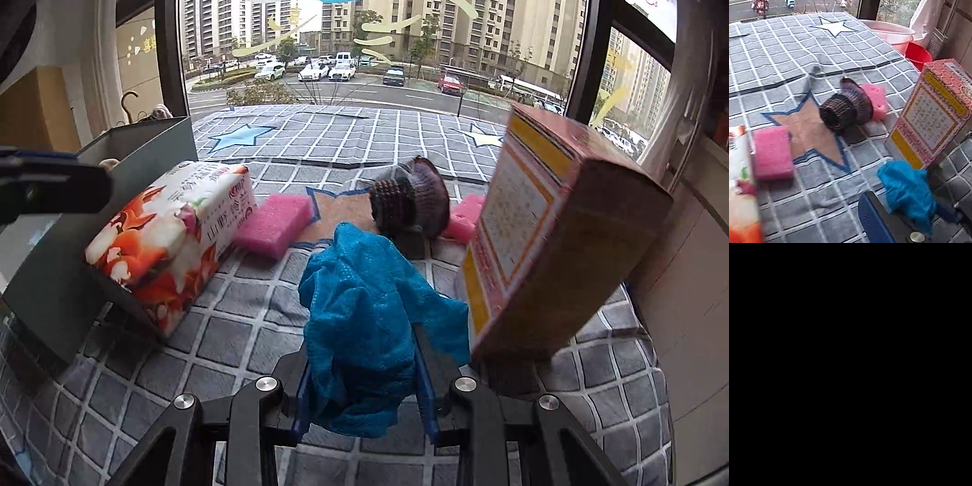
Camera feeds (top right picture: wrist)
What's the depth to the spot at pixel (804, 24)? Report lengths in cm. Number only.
54
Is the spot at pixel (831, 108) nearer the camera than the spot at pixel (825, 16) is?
yes
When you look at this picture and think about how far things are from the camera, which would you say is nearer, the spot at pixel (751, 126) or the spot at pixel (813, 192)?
spot at pixel (813, 192)
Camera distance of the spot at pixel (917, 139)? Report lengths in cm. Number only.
26
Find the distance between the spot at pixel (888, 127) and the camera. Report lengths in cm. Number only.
35
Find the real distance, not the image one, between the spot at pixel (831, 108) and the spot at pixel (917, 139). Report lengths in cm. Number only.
12
